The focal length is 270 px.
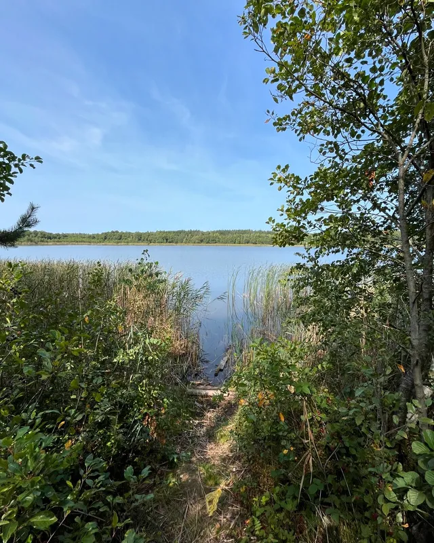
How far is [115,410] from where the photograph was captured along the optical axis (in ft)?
5.50

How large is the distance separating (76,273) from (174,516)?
18.0 ft

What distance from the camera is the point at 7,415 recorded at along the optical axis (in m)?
1.24

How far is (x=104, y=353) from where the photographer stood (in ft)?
6.75

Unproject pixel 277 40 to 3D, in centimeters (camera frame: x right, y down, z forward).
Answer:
(32, -123, 142)

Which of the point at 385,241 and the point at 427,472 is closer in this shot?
the point at 427,472

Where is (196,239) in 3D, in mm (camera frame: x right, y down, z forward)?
(-3389, -5278, 43562)

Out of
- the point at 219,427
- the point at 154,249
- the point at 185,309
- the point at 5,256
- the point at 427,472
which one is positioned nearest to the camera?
the point at 427,472

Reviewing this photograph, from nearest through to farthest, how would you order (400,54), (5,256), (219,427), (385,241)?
(400,54) < (385,241) < (219,427) < (5,256)

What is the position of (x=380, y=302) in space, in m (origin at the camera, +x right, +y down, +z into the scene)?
(1.11, 0.21, 1.81)

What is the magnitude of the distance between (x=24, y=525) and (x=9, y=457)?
7.3 inches

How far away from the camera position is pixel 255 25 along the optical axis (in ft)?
4.38

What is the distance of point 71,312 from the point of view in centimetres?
191

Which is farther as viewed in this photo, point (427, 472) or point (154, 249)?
point (154, 249)

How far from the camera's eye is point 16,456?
808 mm

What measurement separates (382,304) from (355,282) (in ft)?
0.72

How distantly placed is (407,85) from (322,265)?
116cm

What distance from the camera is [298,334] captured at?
11.1ft

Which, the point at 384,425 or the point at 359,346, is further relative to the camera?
the point at 359,346

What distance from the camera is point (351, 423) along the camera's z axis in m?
1.46

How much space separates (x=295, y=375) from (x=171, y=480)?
1.08 m

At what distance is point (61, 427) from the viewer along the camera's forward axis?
4.96ft

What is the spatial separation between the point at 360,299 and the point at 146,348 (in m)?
1.74
